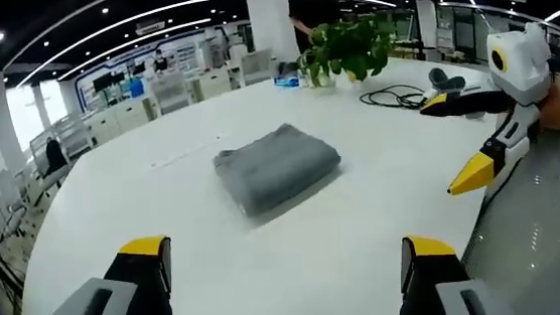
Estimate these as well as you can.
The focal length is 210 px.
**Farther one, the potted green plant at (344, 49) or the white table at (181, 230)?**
The potted green plant

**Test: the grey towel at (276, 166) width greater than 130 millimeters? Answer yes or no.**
Yes

